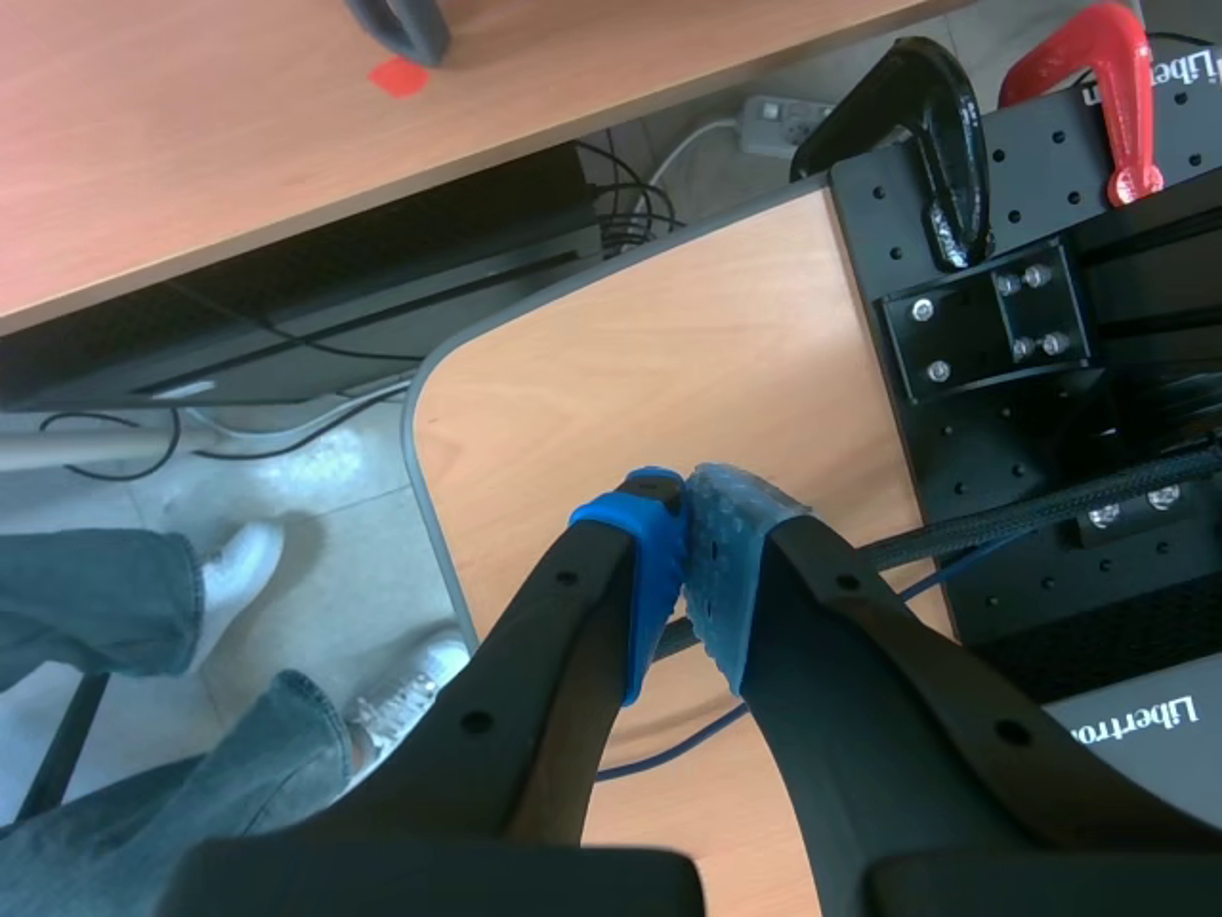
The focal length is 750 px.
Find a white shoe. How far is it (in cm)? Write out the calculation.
Position in the image: (239, 568)
Endpoints: (201, 572), (245, 608)
Apparent size = √((245 − 201)² + (608 − 572)²) = 57 px
Real size ≈ 7.5 cm
Distance = focal length × real size / apparent size = 750 × 7.5 / 57 = 98.7 cm
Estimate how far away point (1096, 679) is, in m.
0.32
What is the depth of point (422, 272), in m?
0.54
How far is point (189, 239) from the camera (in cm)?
38.7
